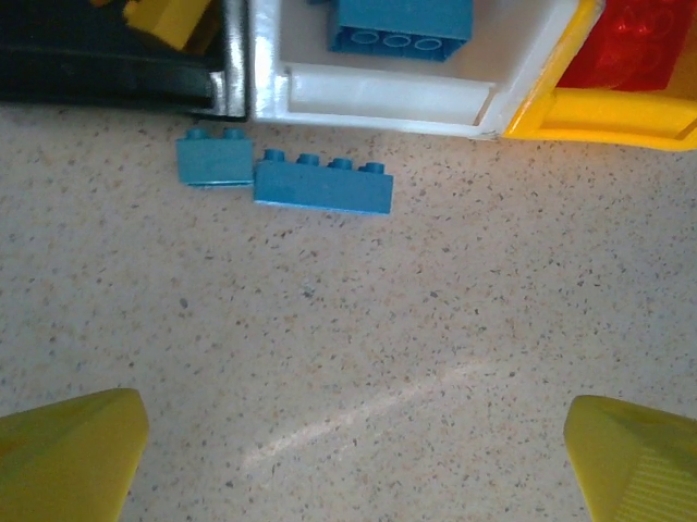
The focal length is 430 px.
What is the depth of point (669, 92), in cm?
22.4
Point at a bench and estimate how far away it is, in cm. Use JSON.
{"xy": [457, 326], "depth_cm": 24.9}
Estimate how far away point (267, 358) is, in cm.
22.9
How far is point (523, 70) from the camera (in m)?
0.178
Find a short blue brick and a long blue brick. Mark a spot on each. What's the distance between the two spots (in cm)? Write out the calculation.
Short blue brick: pixel (216, 160), depth ≈ 18.4 cm
Long blue brick: pixel (323, 185), depth ≈ 19.4 cm
Gap in the image plane ≈ 4.7 cm
Depth gap = 19.4 − 18.4 = 1.0 cm
Distance = √(gap in the image plane² + depth gap²) = √(4.7² + 1.0²) = 4.8 cm
